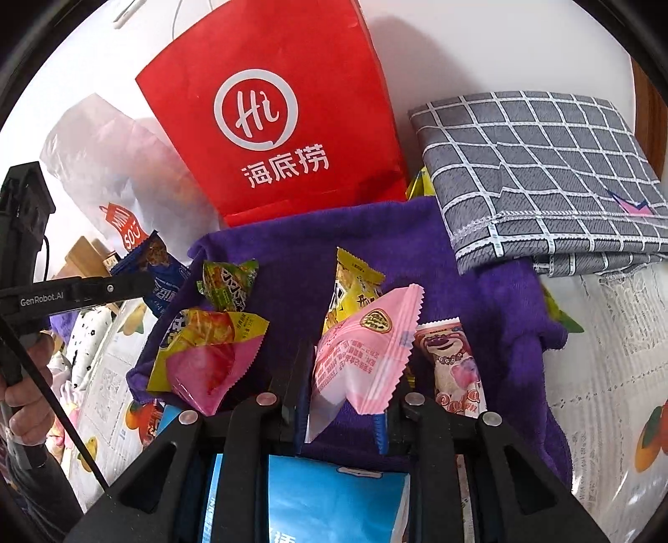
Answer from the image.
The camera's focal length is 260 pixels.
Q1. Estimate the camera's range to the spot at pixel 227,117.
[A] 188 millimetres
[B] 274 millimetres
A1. A

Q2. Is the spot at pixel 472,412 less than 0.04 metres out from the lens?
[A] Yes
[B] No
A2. B

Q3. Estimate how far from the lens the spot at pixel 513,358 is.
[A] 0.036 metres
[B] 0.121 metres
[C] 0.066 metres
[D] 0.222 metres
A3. B

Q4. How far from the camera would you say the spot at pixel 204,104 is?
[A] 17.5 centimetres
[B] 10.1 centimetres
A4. A

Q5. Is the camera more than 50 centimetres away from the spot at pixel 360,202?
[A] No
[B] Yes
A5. A

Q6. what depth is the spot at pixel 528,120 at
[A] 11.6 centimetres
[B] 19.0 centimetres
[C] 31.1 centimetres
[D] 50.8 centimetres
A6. B

